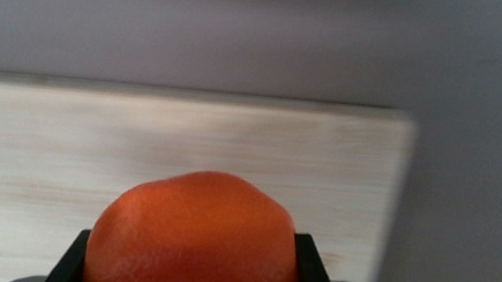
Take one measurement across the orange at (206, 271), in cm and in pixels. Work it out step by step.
Real span: about 6.1 cm
Edges: (84, 271), (296, 271)
Span in the image = 296 - 84 = 212 px
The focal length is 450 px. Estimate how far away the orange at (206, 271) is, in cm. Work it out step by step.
Depth = focal length * real span / span in the image = 450 * 6.1 / 212 = 12.9 cm
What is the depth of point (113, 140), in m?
0.227
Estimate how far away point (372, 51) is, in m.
0.219
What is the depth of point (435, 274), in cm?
26.9
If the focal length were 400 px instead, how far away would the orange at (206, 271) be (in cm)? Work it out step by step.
Depth = focal length * real span / span in the image = 400 * 6.1 / 212 = 11.5 cm
